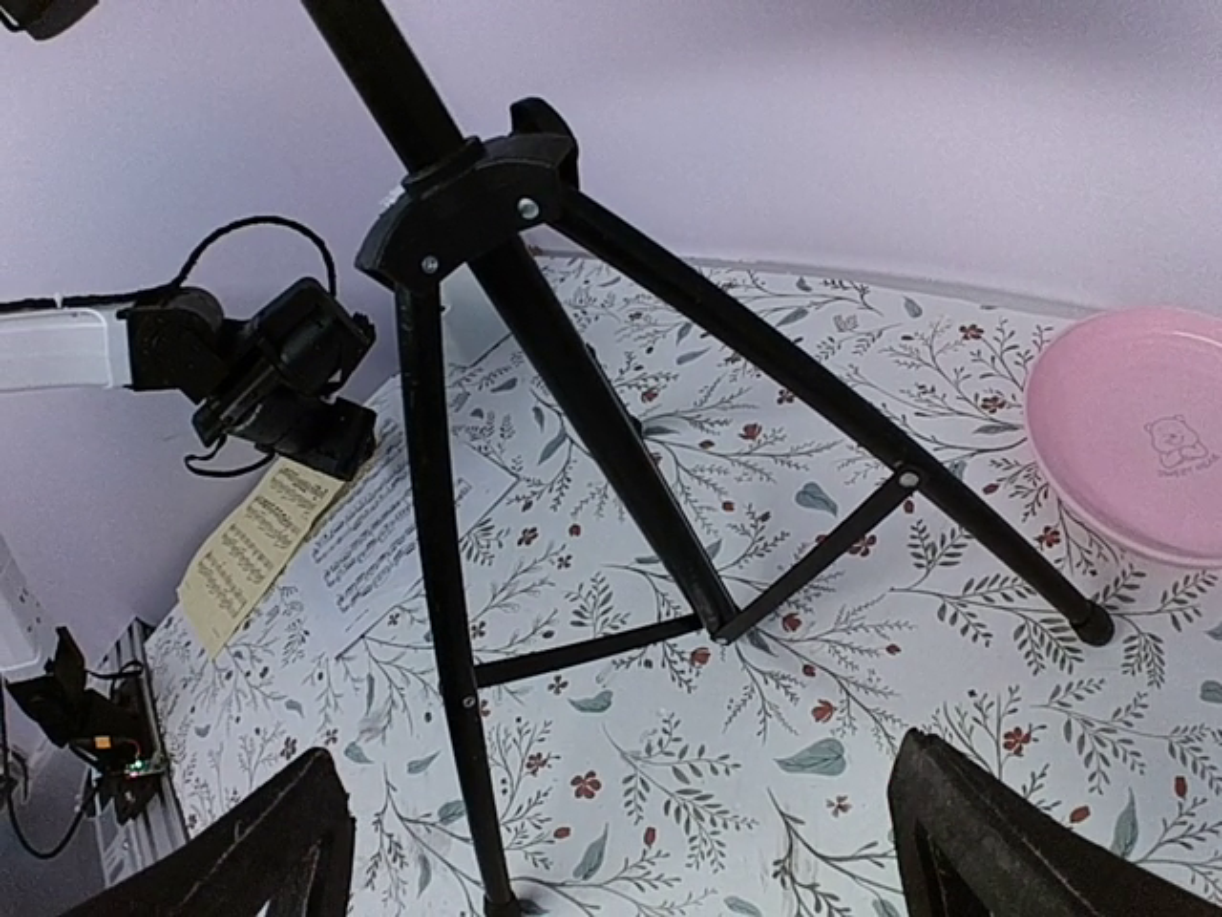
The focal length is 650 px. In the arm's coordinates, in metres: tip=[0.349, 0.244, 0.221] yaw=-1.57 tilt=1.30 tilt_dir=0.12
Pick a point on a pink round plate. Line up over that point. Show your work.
Pink round plate: pixel (1127, 386)
Spot straight below the gripper: (820, 911)
Gap right in the picture: about 0.259 m
Gap up in the picture: about 0.225 m
Picture right, in the arm's axes = (cos(yaw), sin(yaw)) = (cos(-1.57), sin(-1.57)) = (0.001, -1.000)
Picture up, in the arm's axes = (-sin(yaw), cos(yaw)) = (1.000, 0.001)
Move = gap right * picture right + gap up * picture up = 0.259 * (0.001, -1.000) + 0.225 * (1.000, 0.001) = (0.225, -0.259) m
New position = tip + move = (0.349, 0.244) + (0.225, -0.259) = (0.574, -0.015) m
Length of the move = sqrt(0.225^2 + (-0.259)^2) = 0.343 m
Lined up to begin with (within 0.02 m)? 0.343 >= 0.02, so no
